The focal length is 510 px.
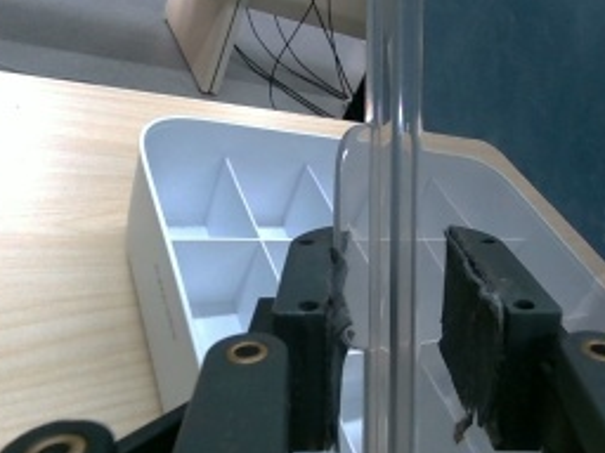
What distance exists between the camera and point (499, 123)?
0.167 metres

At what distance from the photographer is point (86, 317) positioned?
11.17 inches

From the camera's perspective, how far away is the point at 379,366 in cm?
8.5

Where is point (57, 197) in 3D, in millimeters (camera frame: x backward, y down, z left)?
(-339, -18, 153)

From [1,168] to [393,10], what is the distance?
0.327 metres

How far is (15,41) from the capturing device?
61.97 inches

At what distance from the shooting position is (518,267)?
0.286 ft

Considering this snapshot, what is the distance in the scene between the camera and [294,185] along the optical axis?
37.2 cm

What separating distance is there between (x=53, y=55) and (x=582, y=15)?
5.595 ft

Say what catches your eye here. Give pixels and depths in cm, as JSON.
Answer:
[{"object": "box", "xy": [192, 192], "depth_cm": 34.4}, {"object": "lid", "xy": [584, 128], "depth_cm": 18.8}]

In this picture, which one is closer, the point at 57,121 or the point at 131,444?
the point at 131,444

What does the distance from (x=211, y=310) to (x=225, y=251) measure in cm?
4.5

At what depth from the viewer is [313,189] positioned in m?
0.361

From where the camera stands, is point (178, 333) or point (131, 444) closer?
point (131, 444)

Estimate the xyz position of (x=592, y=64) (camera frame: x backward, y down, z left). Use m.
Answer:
(-0.185, -0.062, -0.110)

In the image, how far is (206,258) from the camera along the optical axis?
0.284 meters

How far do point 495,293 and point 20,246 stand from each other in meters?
0.292

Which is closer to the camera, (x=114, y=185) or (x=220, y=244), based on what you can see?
(x=220, y=244)
